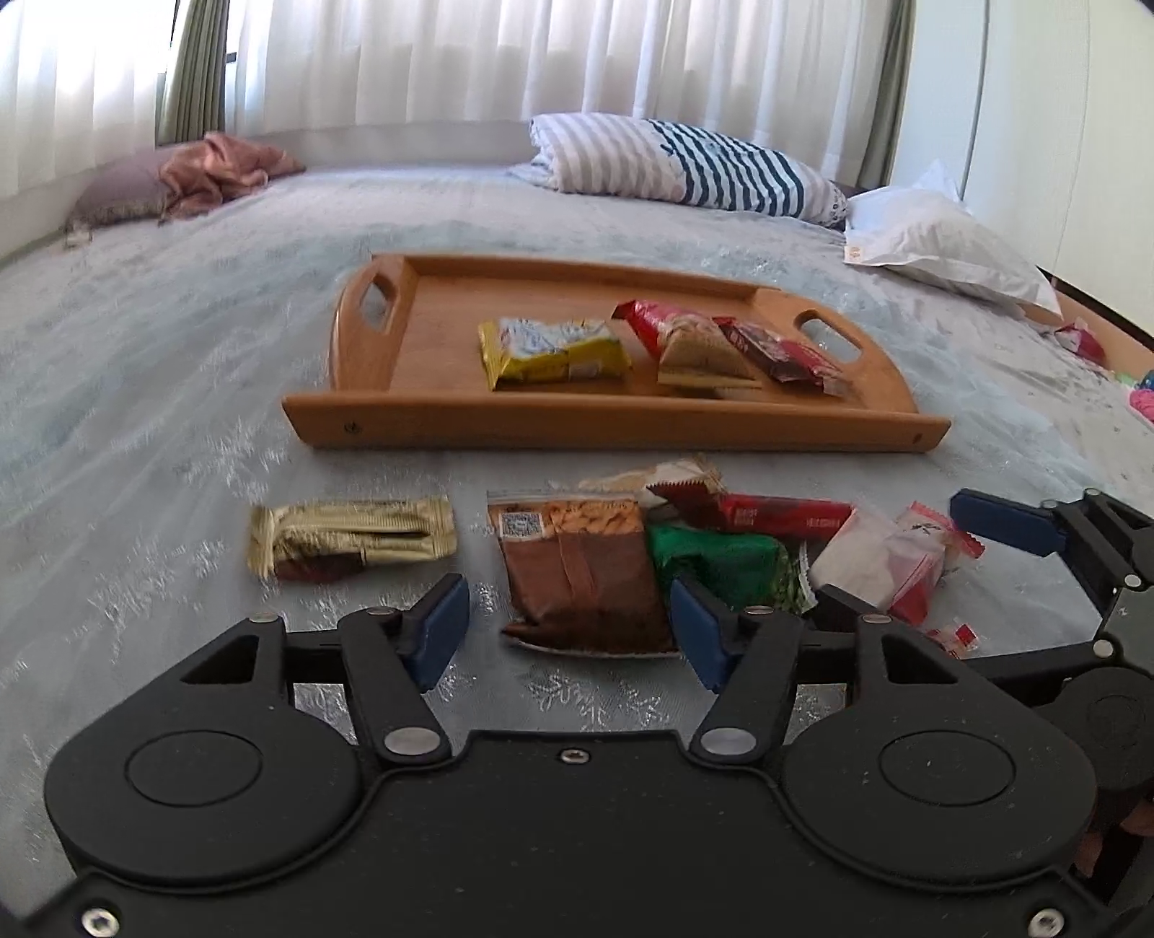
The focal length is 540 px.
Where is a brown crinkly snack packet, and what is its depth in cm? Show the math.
Position in the image: (584, 569)
Edges: (507, 578), (653, 572)
Size in pixels = √((653 − 507)² + (578 − 572)²) = 146 px
Physical size ≈ 4.2 cm
Distance from the camera = focal length × physical size / size in pixels = 540 × 4.2 / 146 = 15.5 cm
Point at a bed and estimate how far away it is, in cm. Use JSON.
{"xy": [145, 376], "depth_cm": 24.8}
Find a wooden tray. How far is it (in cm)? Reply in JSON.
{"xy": [606, 426], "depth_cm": 24.6}
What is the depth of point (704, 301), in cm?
46.6
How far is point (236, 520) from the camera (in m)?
0.177
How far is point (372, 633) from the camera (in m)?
0.090
